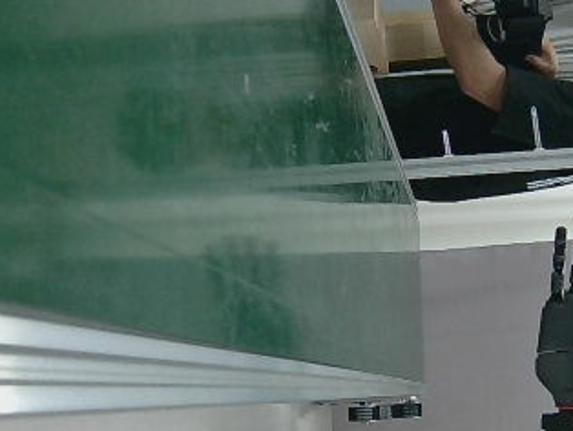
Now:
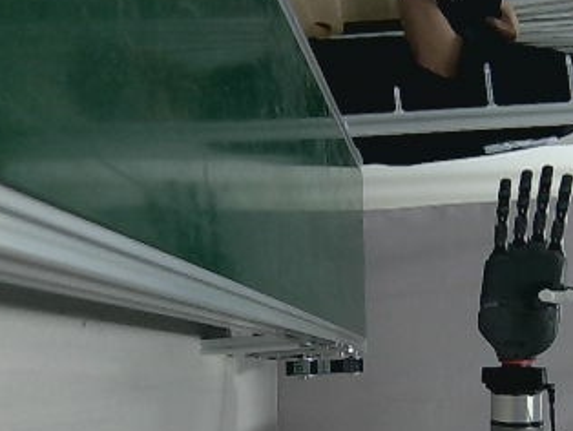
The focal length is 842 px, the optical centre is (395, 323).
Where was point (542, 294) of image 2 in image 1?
out of view
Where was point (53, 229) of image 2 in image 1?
[253, 377]
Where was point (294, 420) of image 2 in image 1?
out of view
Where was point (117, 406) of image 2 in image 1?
out of view
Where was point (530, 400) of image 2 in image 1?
out of view
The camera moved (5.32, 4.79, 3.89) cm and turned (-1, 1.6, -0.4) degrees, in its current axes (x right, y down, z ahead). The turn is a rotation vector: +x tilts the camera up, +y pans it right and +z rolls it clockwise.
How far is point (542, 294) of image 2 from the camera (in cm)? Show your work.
Same point in image 1: out of view, so can't triangulate
Depth by eye ~ 115.3 cm
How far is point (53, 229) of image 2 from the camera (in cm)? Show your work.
Same point in image 1: (253, 377)
Lens distortion: small
With the camera's turn undone = (253, 377) rotated by (1, -1.6, 0.4) degrees = (229, 361)
Parallax in x = 229 - 53 = 176 px
Pixels from centre = 229 - 395 = -166 px
Depth = (focal length * move right - pixels from centre * move ahead) / parallax = (842 * 5.32 - (-166) * 3.89) / 176 = (4479.44 - (-645.74)) / 176 = 5125.18 / 176 = 29.1 cm
